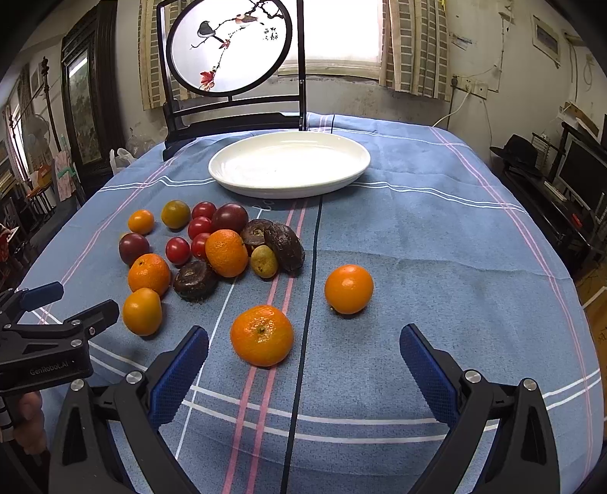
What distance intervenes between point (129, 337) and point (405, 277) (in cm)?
26.7

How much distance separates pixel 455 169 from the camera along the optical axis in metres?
0.394

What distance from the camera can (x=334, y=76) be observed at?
37.08 inches

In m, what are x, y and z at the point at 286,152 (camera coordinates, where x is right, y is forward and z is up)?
(-0.032, 0.429, 0.181)

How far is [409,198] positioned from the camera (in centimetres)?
30.4

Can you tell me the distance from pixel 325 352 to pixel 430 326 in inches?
3.51

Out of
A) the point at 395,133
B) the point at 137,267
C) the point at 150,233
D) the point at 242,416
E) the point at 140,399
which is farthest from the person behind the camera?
the point at 395,133

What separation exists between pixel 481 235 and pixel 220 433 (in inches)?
13.64

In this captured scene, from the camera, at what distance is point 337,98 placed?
1.019m

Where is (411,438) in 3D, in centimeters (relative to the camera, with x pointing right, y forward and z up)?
(6.9, 10.0, -11.9)

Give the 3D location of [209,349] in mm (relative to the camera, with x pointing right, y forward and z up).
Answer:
(-72, 159, -78)

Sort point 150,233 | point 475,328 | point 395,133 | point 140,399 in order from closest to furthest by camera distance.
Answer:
point 140,399
point 475,328
point 150,233
point 395,133

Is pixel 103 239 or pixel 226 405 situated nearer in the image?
pixel 226 405

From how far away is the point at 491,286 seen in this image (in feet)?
0.613

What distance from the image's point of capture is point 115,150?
0.968 m

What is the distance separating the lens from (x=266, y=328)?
14.4cm

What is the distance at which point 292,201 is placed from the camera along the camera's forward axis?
0.308m

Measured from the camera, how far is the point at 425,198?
30.5 cm

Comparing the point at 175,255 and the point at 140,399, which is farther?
the point at 175,255

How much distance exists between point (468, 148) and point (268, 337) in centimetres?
67.9

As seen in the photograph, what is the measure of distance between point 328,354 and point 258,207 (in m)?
0.202

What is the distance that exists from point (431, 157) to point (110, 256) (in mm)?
608

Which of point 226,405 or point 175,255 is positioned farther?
point 175,255
